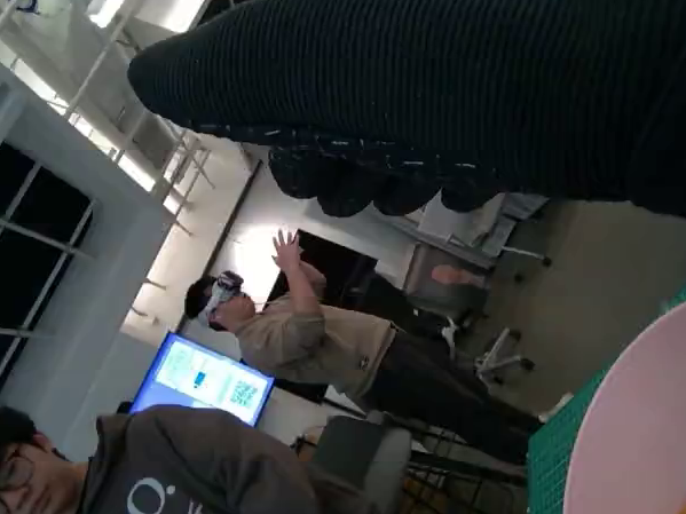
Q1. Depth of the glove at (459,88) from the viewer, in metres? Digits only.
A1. 0.067

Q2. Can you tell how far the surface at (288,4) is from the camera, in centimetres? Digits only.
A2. 7.7

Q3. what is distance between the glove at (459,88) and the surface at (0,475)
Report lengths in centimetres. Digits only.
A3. 90.6

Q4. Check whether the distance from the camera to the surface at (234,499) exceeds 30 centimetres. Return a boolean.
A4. True

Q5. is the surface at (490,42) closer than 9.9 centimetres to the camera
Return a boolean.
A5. True

